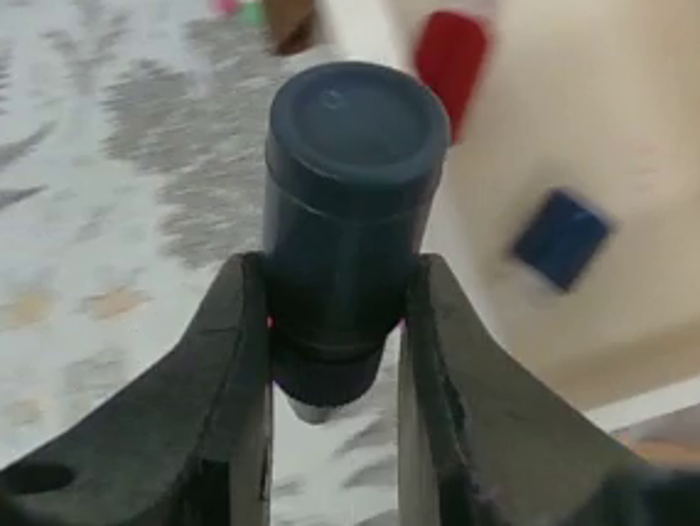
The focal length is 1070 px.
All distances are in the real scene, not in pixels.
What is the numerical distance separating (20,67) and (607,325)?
0.283 m

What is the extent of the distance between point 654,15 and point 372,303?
209 millimetres

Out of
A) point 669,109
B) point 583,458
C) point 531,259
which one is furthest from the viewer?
point 669,109

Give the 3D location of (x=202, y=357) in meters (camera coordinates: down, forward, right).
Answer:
(0.009, 0.104, -0.014)

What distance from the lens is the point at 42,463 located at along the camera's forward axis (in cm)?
7.9

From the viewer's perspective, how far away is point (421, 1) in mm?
298

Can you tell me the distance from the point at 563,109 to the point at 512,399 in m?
0.220

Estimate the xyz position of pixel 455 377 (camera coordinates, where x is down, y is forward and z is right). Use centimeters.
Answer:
(1.0, 9.8, 1.0)

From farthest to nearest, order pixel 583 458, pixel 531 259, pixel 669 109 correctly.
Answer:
pixel 669 109 > pixel 531 259 > pixel 583 458

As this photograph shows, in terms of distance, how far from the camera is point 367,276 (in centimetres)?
12.5

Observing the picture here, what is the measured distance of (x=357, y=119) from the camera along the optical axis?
11.8 cm

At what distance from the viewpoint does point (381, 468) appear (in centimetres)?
44.8

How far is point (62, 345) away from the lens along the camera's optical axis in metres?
0.442

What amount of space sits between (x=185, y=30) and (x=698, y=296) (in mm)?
260

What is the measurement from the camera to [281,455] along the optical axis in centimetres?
44.5

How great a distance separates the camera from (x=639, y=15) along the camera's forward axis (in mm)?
304

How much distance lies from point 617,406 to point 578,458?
155 millimetres

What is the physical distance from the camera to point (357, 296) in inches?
5.01

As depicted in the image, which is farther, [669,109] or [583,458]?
[669,109]

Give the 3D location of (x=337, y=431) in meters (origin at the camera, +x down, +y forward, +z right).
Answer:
(0.068, 0.449, -0.005)

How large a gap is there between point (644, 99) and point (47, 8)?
0.274m
